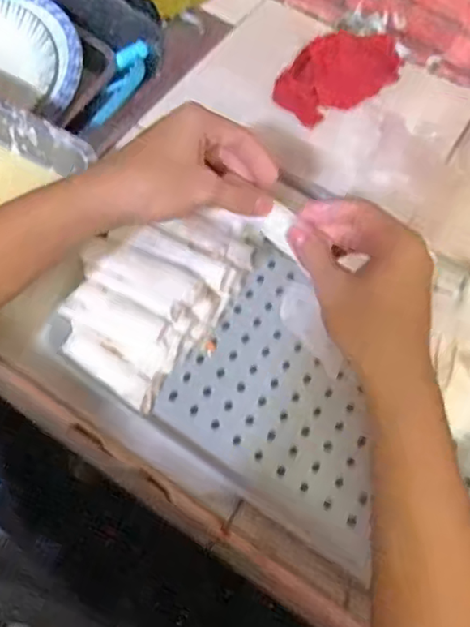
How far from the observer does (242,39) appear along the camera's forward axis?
0.743 m

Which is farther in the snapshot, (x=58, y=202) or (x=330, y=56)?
(x=330, y=56)

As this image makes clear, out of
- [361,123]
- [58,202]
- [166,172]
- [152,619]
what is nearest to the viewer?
[58,202]

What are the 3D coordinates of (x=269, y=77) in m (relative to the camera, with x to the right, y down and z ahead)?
(0.035, -0.286, 0.729)

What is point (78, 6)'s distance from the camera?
773mm

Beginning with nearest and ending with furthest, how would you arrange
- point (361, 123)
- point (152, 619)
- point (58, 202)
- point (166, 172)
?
point (58, 202)
point (166, 172)
point (152, 619)
point (361, 123)

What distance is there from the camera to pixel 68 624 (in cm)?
56.9

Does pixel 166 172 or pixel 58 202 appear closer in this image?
pixel 58 202

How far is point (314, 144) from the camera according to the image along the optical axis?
0.666m

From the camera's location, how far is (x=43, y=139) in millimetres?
550

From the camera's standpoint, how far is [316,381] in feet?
1.723

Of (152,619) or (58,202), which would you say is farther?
(152,619)

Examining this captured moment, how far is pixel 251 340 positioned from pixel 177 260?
110mm

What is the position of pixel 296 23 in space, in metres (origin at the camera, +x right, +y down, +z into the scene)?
(0.071, -0.368, 0.770)

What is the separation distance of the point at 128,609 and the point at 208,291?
1.128 feet

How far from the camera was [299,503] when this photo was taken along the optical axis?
0.473 m

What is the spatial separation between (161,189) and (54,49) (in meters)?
0.459

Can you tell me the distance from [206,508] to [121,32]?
2.026 feet

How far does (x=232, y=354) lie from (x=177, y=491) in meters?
0.129

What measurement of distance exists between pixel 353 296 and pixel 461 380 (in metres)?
0.193

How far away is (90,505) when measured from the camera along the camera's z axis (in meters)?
0.634

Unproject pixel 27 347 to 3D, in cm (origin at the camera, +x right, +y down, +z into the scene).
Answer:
(-17.6, 2.9, 46.7)

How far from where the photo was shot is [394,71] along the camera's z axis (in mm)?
746
